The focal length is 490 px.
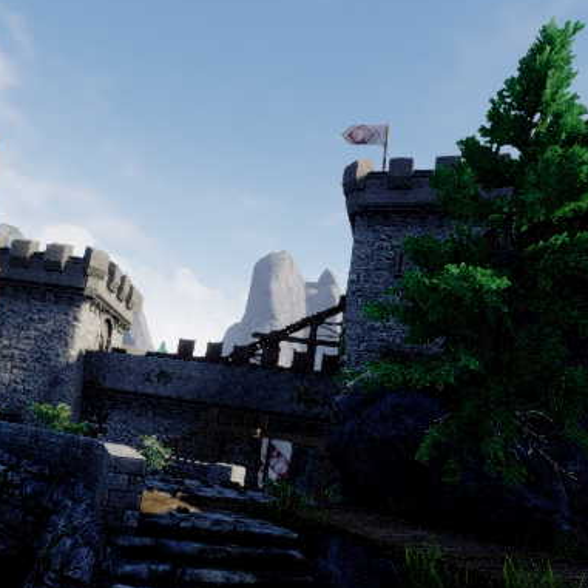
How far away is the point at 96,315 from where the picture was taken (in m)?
34.5

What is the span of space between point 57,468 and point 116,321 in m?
33.0

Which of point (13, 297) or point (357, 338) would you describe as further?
point (13, 297)

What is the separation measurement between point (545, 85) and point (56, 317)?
3074 centimetres

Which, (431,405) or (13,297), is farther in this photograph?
(13,297)

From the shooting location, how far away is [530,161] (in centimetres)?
964

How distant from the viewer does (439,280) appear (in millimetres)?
8650

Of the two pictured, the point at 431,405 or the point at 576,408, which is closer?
the point at 576,408

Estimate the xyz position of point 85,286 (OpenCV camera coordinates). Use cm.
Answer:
(-1426, -43, 3234)

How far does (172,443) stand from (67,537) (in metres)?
24.1

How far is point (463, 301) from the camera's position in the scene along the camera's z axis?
886cm

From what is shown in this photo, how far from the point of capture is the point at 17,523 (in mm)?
7421

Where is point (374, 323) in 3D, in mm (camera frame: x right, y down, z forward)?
(4465, 1889, 29404)

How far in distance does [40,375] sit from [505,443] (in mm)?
30814

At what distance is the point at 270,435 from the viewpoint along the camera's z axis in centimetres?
2536

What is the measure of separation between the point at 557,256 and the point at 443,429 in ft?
11.3

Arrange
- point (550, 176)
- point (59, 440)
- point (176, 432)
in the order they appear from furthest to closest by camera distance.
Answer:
point (176, 432) → point (550, 176) → point (59, 440)

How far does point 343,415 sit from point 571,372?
497cm

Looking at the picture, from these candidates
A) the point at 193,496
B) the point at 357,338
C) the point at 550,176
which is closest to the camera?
the point at 193,496

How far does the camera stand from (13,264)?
32254 mm

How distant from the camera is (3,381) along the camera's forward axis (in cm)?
3061

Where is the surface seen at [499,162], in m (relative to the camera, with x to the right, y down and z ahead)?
(3.73, -2.35, 10.13)

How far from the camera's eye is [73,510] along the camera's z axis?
622 centimetres
